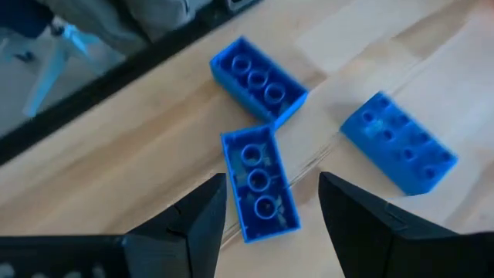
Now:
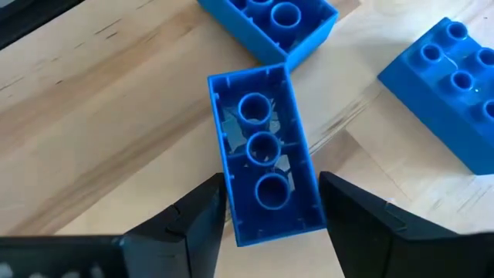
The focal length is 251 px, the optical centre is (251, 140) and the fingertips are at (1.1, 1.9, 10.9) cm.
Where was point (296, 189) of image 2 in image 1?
[281, 205]
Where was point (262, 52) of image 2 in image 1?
[259, 116]
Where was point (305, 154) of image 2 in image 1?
[284, 182]
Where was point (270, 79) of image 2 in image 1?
[262, 135]
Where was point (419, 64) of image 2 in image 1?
[361, 124]
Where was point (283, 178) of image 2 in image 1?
[272, 199]
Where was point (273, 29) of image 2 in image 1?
[266, 102]
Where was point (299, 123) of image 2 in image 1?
[281, 162]
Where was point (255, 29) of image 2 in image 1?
[254, 103]
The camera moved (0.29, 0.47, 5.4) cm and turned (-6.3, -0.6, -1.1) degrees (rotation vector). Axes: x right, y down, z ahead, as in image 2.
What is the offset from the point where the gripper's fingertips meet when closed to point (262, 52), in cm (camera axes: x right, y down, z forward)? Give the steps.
Match in image 1: (259, 116)
Lens distortion: small
Corrected for the turn = (259, 116) rotated by (6.3, 0.6, 1.1) degrees = (263, 88)
Shift in y = 88 - 52 = 36 px
Pixels from centre = 88 - 140 = -52 px
Depth = (focal length * move down - pixels from centre * move ahead) / shift = (251 * 0.47 - (-52) * 5.4) / 36 = (117.97 - (-280.8)) / 36 = 398.77 / 36 = 11.1 cm
Right of the camera = (x - centre x) * depth / focal length = (262 - 251) * 11.1 / 251 = 0.5 cm
Down from the camera = (y - centre y) * depth / focal length = (52 - 140) * 11.1 / 251 = -3.9 cm
Offset = (right, down, depth) - fingertips = (0.5, -3.9, 11.1) - (1.1, 1.9, 10.9) = (-0.6, -5.8, 0.2) cm
Between the fingers? no
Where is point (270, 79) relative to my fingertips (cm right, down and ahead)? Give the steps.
Match in image 1: (262, 135)
Lens distortion: small
Corrected for the turn = (262, 135) rotated by (6.3, 0.6, 1.1) degrees = (265, 107)
Shift in y = 107 - 79 = 28 px
Pixels from centre = 107 - 140 = -33 px
Depth = (focal length * move down - pixels from centre * move ahead) / shift = (251 * 0.47 - (-33) * 5.4) / 28 = (117.97 - (-178.2)) / 28 = 296.17 / 28 = 10.6 cm
Right of the camera = (x - centre x) * depth / focal length = (270 - 251) * 10.6 / 251 = 0.8 cm
Down from the camera = (y - centre y) * depth / focal length = (79 - 140) * 10.6 / 251 = -2.6 cm
Offset = (right, down, depth) - fingertips = (0.8, -2.6, 10.6) - (1.1, 1.9, 10.9) = (-0.3, -4.5, -0.3) cm
Between the fingers? no
